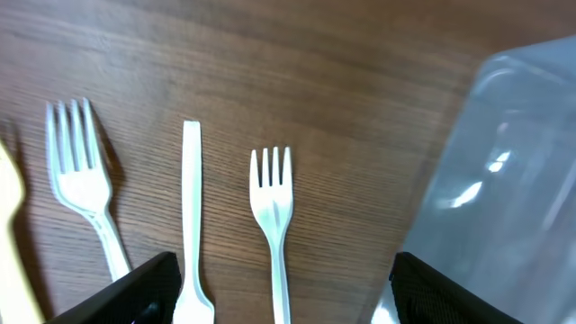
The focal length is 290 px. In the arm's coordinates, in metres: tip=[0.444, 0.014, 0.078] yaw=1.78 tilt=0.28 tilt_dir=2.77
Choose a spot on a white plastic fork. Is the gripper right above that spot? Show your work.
White plastic fork: at (76, 169)
Spot straight below the gripper: (264, 184)
Gap right in the picture ≈ -0.103 m
Gap up in the picture ≈ 0.014 m
Picture right, in the arm's axes = (cos(yaw), sin(yaw)) = (cos(1.78), sin(1.78)) = (-0.208, 0.978)
Picture up, in the arm's axes = (-sin(yaw), cos(yaw)) = (-0.978, -0.208)
Move = gap right * picture right + gap up * picture up = -0.103 * (-0.208, 0.978) + 0.014 * (-0.978, -0.208) = (0.008, -0.104) m
New position = tip + move = (0.444, 0.014) + (0.008, -0.104) = (0.452, -0.090) m
Distance to move = sqrt(0.008^2 + (-0.104)^2) = 0.104 m
Lined up (within 0.02 m)? 0.104 >= 0.02, so no
